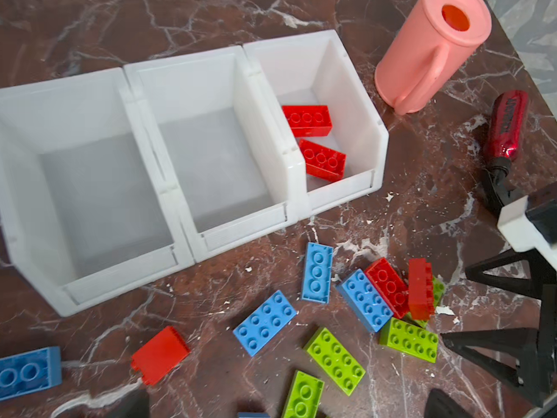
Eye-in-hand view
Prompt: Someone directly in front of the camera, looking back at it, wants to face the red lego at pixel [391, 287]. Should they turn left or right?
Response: left

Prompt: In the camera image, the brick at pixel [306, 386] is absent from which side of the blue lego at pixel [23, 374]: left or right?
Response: left

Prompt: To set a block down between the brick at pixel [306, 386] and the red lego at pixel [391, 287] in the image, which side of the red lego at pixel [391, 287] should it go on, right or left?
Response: left

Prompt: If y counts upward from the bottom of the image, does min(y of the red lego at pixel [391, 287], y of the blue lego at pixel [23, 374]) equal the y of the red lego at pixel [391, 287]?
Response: no

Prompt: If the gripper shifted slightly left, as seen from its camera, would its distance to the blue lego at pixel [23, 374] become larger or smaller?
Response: smaller

